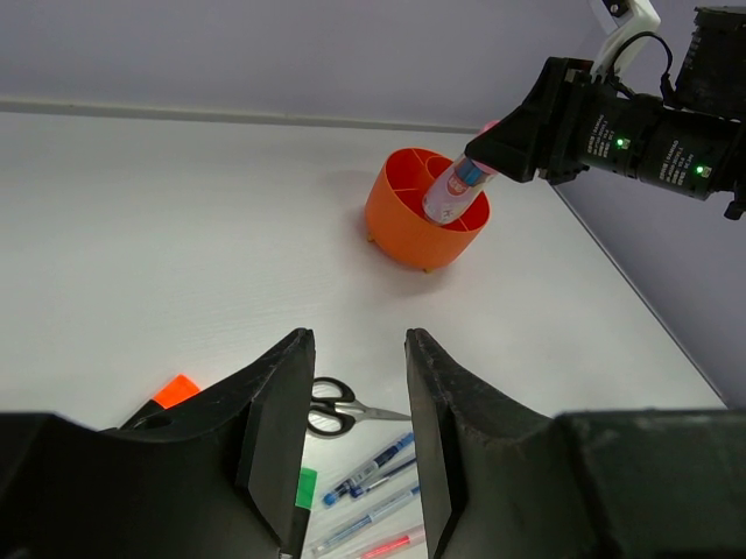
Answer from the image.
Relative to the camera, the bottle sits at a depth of 0.48m.
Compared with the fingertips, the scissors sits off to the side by 0.04m to the left.
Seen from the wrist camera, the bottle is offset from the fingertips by 0.09m to the right.
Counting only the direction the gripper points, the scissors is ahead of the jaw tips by 0.11m.
